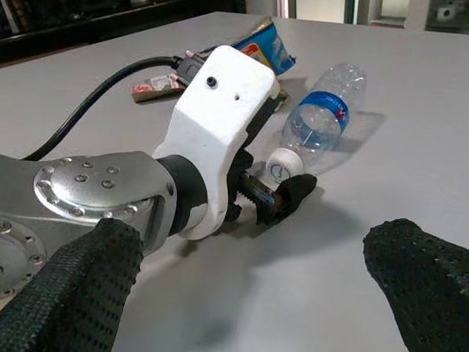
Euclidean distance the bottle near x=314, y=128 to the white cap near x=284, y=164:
6 cm.
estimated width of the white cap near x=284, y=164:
3 cm.
